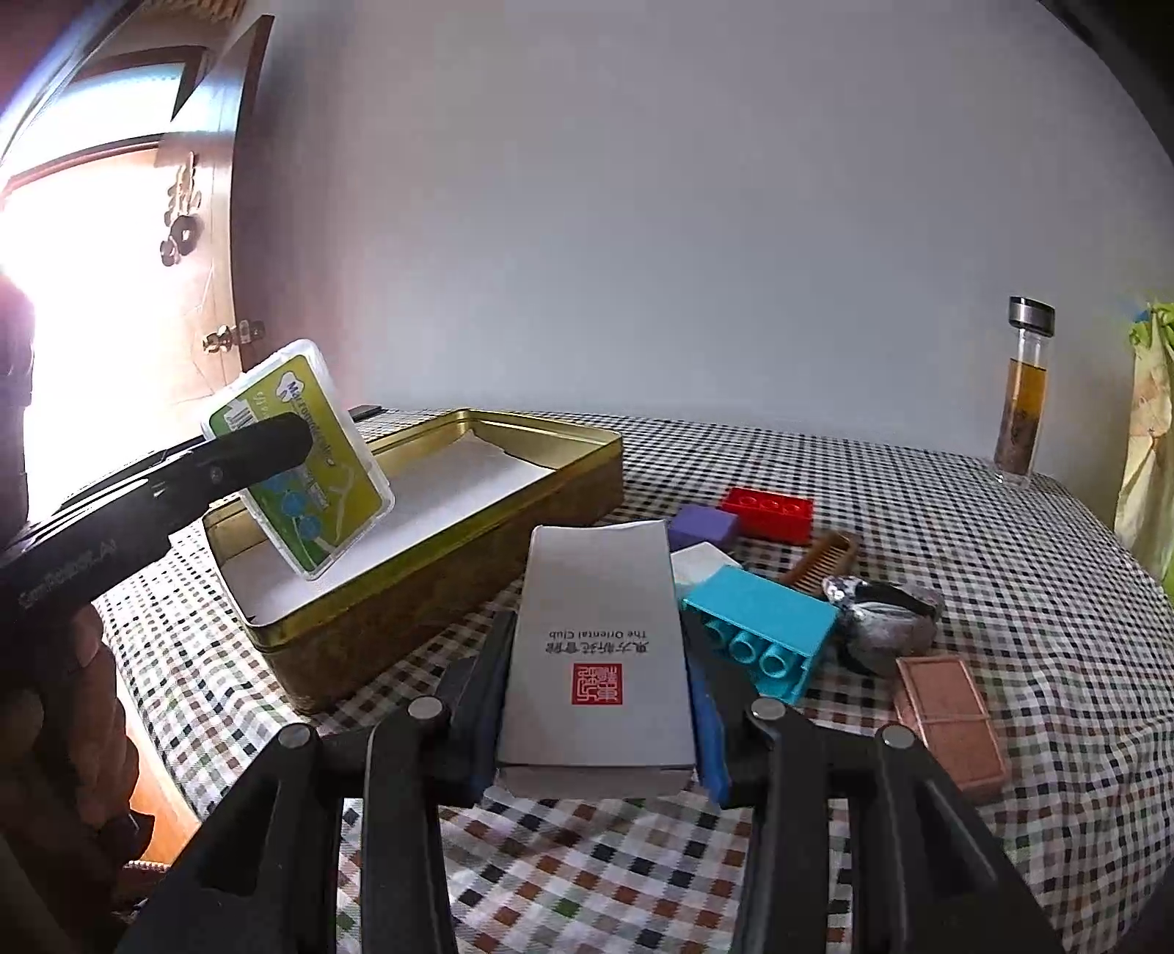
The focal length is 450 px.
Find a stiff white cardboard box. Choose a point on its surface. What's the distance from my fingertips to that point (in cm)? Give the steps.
Where the fingertips would meet: at (596, 629), depth ≈ 12.9 cm
Stiff white cardboard box: at (596, 720), depth ≈ 8.7 cm
Ahead = object depth - fingertip depth = 8.7 - 12.9 = -4.2 cm
Right of the fingertips ≈ 0.0 cm
Down from the fingertips ≈ 0.9 cm
Distance = sqrt(ahead^2 + right^2 + down^2) = sqrt((-4.2)^2 + 0.0^2 + 0.9^2) = 4.3 cm
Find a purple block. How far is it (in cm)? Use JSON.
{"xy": [698, 525], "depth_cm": 27.4}
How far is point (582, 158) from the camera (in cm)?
45.8
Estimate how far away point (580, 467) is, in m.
0.29
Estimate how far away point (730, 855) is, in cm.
10.9
